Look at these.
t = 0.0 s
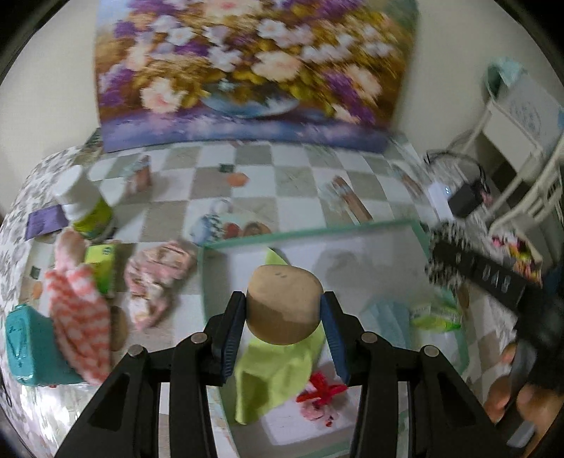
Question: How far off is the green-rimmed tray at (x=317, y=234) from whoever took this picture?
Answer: 24.8 cm

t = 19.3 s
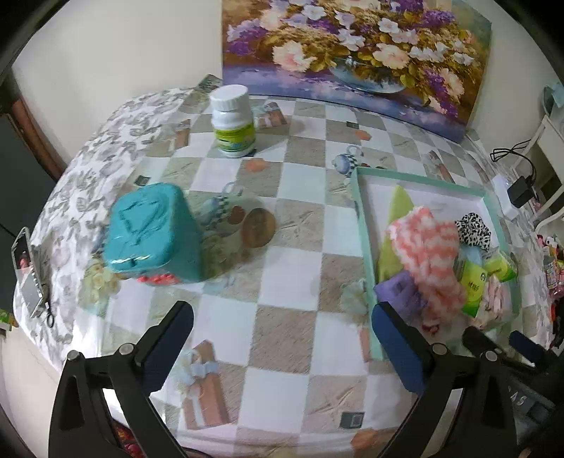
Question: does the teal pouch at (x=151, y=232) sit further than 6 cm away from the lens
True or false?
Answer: true

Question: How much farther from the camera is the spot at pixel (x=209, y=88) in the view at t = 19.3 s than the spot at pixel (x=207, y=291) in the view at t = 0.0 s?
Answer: 19.5 cm

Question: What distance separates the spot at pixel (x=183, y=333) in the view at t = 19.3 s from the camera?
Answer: 9.2 cm

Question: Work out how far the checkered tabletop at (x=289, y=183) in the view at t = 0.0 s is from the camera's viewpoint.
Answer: 31.3 cm

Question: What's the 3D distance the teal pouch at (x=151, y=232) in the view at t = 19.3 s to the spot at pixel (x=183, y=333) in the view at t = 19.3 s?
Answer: 9.7 cm

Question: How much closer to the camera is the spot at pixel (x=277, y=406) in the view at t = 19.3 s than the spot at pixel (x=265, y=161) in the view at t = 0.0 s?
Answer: 16.7 cm

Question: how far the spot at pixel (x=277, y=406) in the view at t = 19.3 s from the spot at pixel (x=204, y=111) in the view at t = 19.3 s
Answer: 50.3 cm

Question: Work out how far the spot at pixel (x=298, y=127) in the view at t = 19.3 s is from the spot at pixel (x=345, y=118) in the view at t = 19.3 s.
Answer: 10.4 cm

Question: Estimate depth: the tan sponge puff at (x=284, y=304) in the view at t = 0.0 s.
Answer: 11.2 cm

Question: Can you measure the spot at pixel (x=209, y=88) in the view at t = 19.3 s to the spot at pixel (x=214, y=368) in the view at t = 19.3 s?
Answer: 56.4 cm

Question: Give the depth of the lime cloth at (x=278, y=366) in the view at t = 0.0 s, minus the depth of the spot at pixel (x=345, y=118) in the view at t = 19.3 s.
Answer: -18.0 cm

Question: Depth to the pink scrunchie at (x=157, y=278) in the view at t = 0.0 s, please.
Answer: 19.4 cm

